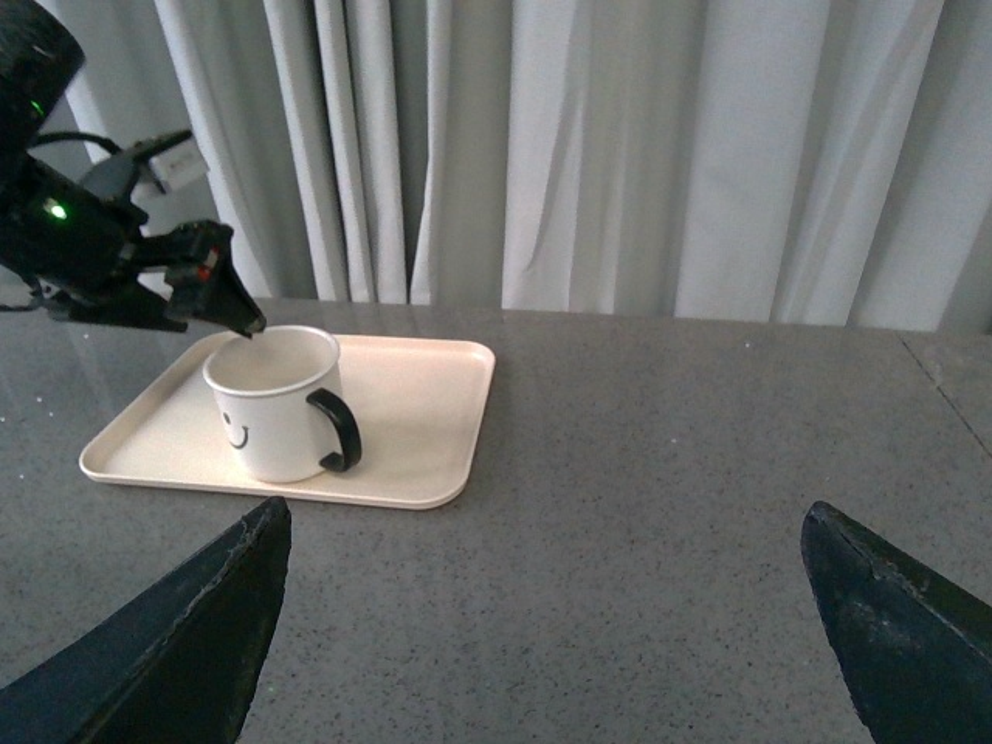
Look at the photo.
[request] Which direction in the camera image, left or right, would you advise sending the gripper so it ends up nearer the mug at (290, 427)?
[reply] left
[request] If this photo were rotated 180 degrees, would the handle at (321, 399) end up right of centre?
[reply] yes
